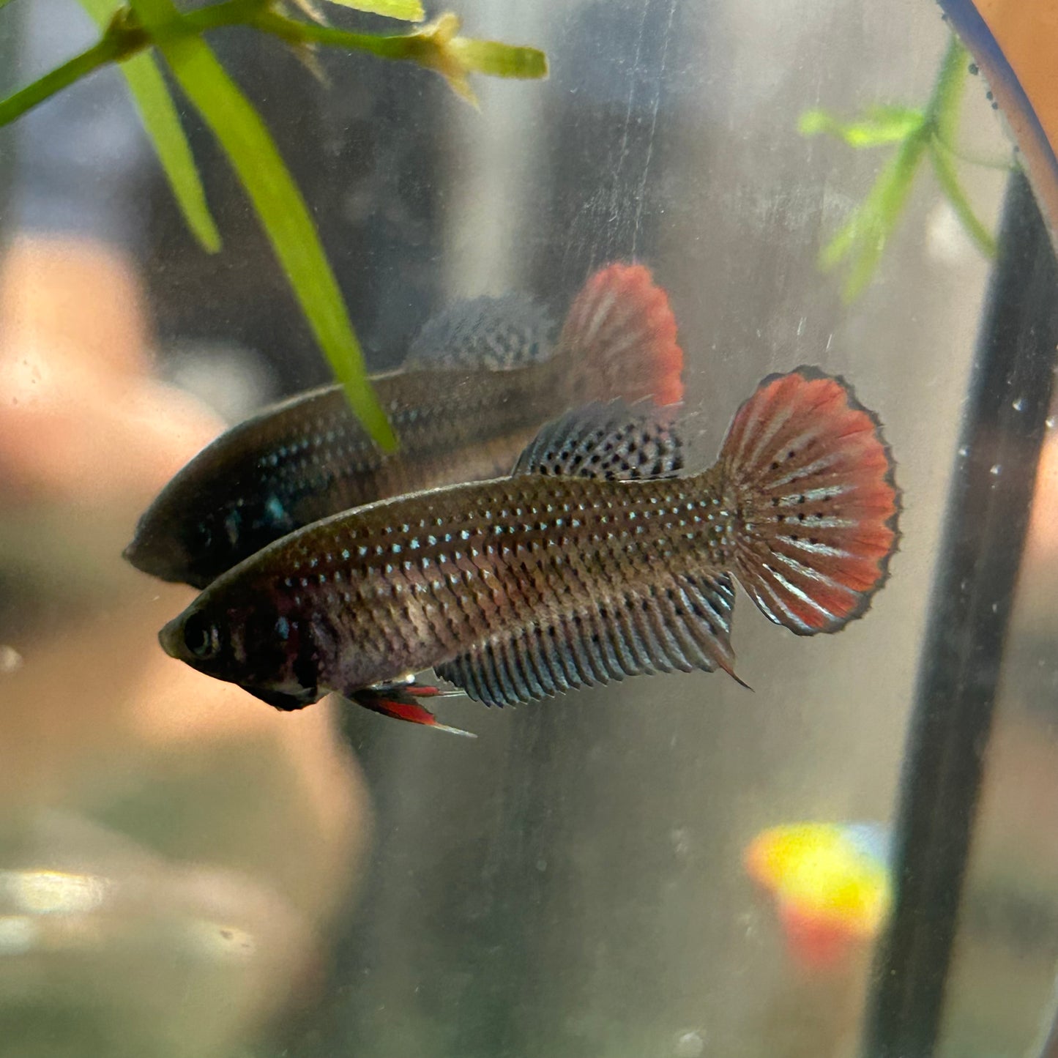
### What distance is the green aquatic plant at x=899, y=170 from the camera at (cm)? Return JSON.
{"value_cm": 9.7}

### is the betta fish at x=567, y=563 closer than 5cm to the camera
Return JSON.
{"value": false}

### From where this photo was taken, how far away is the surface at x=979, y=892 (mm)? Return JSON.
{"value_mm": 112}

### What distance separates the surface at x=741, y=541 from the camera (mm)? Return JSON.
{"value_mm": 75}

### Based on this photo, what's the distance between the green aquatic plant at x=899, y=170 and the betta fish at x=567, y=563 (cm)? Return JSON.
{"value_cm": 4.8}

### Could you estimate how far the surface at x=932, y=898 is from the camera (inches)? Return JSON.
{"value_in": 4.4}

